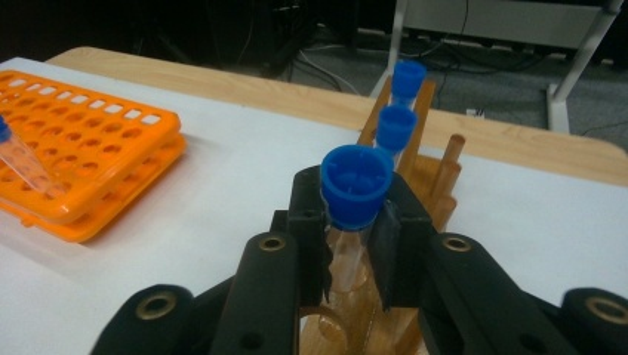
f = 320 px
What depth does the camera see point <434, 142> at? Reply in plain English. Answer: Looking through the camera, point <434, 142> is about 0.345 metres away.
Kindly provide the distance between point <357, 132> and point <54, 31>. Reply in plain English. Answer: A string stretched from point <357, 132> to point <54, 31> would measure 1.339 metres.
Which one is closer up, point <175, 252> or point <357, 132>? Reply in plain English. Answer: When point <175, 252> and point <357, 132> are compared by distance to the camera, the closer is point <175, 252>.
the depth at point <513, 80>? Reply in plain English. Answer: The distance from the camera to point <513, 80> is 1.596 metres.
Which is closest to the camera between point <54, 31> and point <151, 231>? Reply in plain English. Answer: Looking at point <54, 31> and point <151, 231>, what sits nearer the lens is point <151, 231>.
